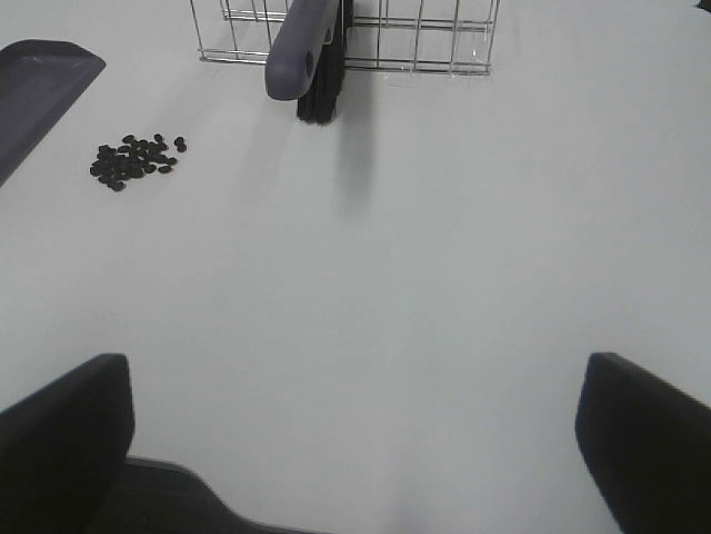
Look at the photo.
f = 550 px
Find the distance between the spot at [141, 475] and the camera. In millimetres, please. Its depth is about 332 millimetres.
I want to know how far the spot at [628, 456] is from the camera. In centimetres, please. That's 10.3 centimetres.
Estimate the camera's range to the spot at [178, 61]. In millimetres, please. 581 millimetres or so.
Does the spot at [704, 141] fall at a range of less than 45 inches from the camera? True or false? true
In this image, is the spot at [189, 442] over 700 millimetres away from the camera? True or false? false
